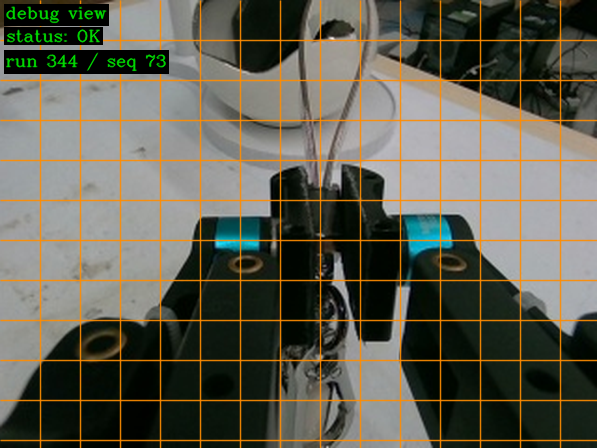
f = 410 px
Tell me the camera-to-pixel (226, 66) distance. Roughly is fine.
263 millimeters

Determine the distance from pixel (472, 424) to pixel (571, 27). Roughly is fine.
2973 millimeters

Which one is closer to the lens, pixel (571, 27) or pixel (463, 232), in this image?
pixel (463, 232)

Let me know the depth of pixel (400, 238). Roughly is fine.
86 millimeters

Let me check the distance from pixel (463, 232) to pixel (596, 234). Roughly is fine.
234 millimeters

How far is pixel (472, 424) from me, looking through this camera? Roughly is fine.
57 millimeters

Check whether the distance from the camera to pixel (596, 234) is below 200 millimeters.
nope

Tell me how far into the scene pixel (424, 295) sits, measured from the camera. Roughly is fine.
73 millimeters

